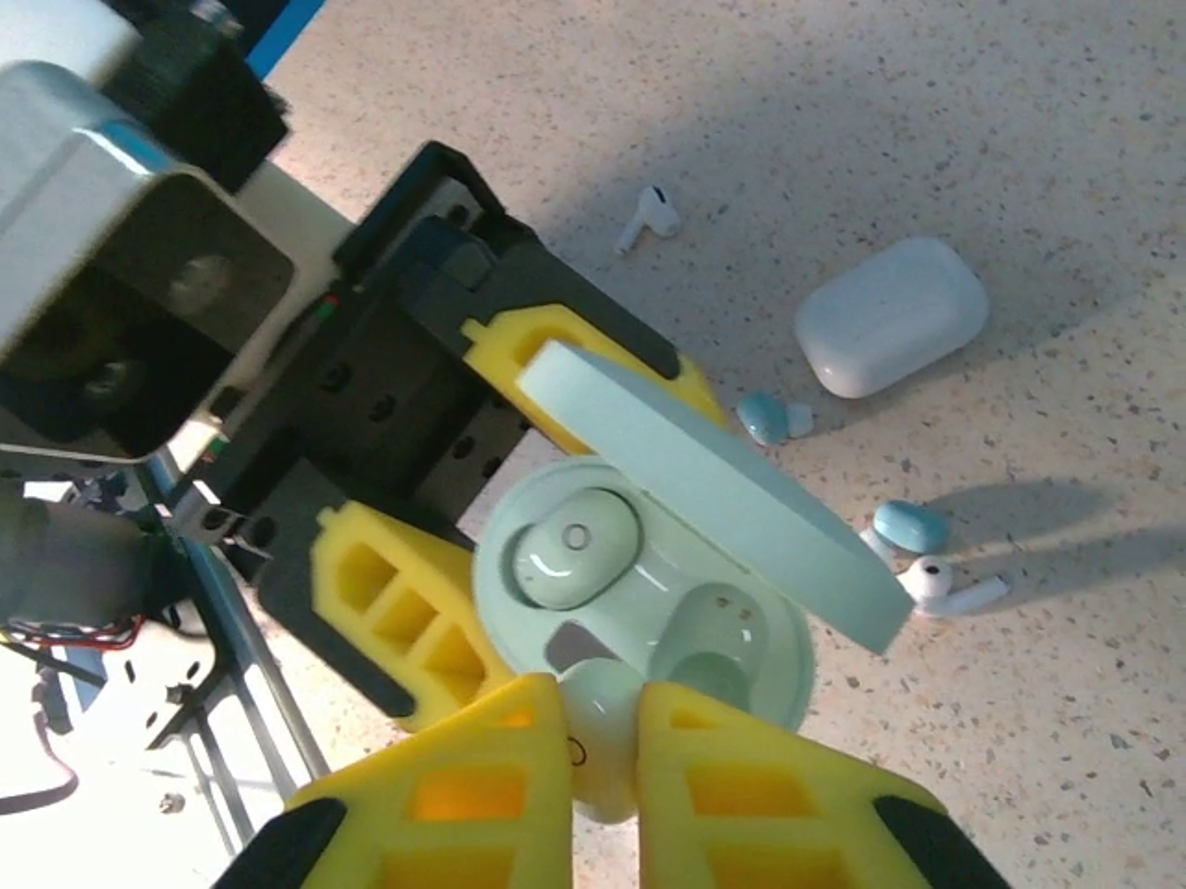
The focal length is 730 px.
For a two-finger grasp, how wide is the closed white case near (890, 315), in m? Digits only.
0.059
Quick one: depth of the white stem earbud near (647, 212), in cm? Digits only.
31.3
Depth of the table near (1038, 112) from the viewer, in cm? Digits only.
26.1
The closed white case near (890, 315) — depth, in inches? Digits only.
9.6
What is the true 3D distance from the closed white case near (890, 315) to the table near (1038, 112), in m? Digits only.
0.101
